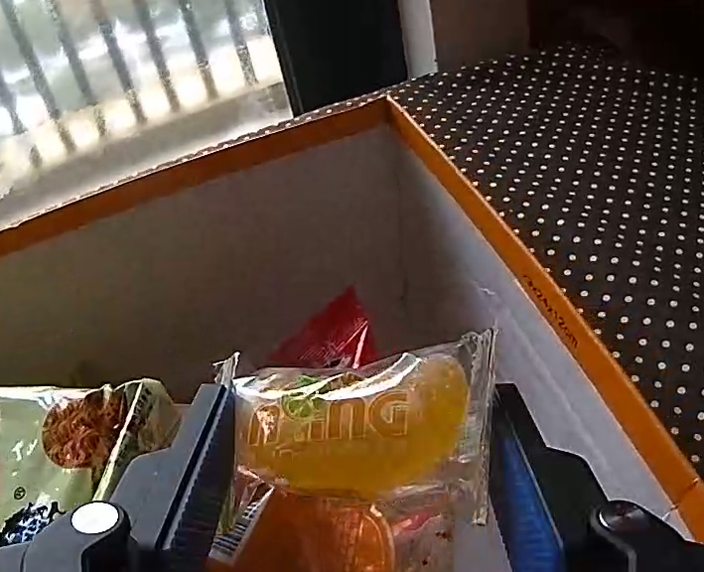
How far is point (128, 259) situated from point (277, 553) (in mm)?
159

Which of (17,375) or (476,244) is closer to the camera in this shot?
(476,244)

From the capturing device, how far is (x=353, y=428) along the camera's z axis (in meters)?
0.11

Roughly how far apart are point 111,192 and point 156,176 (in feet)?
0.06

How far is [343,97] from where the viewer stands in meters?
0.64

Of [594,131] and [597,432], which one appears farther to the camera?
[594,131]

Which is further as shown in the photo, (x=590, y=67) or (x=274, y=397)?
(x=590, y=67)

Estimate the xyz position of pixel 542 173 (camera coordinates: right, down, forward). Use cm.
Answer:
(12.1, -7.0, 37.1)

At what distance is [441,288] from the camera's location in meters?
0.25

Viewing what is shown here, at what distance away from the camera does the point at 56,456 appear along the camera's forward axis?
0.18 meters

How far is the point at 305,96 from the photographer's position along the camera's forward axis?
638 millimetres

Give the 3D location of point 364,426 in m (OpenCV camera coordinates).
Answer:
(0.002, 0.026, 0.112)

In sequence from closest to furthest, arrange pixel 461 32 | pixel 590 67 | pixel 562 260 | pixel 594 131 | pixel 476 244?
pixel 476 244
pixel 562 260
pixel 594 131
pixel 590 67
pixel 461 32

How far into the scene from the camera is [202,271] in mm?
257

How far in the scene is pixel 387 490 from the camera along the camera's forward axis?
11.0 cm

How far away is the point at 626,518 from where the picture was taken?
8.0 centimetres

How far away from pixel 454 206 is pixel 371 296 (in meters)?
0.10

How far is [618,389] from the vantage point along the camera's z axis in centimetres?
13.1

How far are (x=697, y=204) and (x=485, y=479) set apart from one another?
29.3 cm

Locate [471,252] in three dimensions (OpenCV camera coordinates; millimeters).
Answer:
(41, -11, 209)

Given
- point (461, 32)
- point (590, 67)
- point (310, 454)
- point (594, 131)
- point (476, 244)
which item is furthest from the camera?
point (461, 32)

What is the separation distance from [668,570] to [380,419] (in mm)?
59

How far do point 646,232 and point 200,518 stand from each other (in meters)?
0.30
